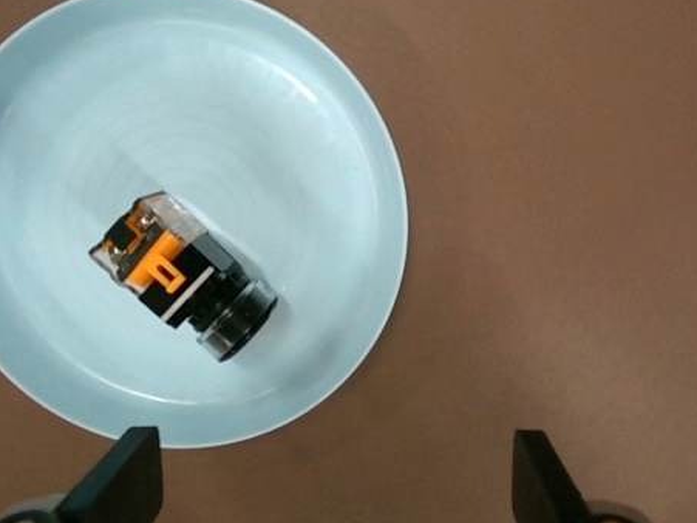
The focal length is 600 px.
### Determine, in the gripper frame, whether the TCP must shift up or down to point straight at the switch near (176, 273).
Shift up.

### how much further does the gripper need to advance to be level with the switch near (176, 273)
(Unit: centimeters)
About 6.1 centimeters, forward only.

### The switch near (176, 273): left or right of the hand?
For the switch near (176, 273), it's left.

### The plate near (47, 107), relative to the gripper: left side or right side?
From what I can see, left.

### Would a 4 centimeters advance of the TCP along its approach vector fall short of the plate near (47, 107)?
Yes

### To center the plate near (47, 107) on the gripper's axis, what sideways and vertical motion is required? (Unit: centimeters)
The gripper should go 12.2 centimeters left and 10.7 centimeters up.

